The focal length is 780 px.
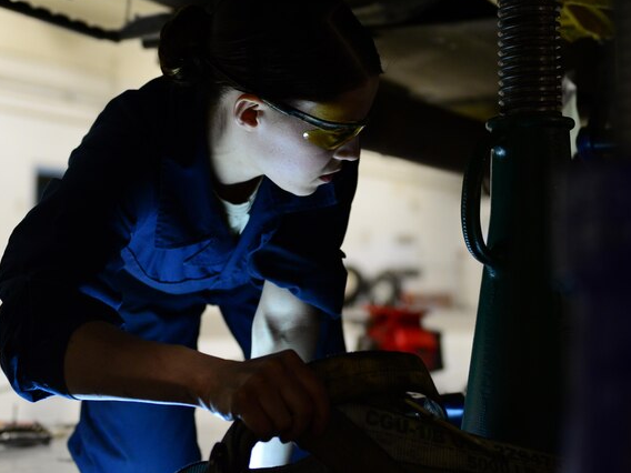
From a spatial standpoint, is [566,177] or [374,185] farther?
[374,185]

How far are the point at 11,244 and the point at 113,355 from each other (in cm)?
21

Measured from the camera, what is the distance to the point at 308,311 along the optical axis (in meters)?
1.33

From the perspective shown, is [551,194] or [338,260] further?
[338,260]

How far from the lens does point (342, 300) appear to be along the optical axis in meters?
1.28

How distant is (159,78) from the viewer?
118 cm

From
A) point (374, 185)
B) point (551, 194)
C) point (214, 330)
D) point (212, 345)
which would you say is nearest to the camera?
point (551, 194)

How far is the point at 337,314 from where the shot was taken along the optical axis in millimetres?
1294

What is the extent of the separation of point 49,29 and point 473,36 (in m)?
6.64

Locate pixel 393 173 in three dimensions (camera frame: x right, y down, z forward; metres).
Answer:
(1.15, -0.92, 11.40)

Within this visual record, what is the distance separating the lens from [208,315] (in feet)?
26.2

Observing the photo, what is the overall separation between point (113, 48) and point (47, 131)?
1139 mm

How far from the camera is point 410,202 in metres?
11.7

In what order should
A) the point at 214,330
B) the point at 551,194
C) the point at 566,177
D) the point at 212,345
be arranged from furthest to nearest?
the point at 214,330
the point at 212,345
the point at 551,194
the point at 566,177

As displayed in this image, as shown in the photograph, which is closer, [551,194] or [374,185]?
[551,194]

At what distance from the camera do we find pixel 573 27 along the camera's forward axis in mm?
1676

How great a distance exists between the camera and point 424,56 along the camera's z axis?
2407 millimetres

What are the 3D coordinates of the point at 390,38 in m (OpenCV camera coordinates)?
(0.21, -0.56, 2.20)

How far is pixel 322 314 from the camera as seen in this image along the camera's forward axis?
4.44ft

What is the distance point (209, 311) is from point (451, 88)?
19.5ft

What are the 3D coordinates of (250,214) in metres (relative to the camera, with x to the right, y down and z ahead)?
(-0.10, -0.03, 1.23)

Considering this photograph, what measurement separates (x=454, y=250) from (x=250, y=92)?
37.6 ft

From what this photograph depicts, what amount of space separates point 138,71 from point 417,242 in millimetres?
5262
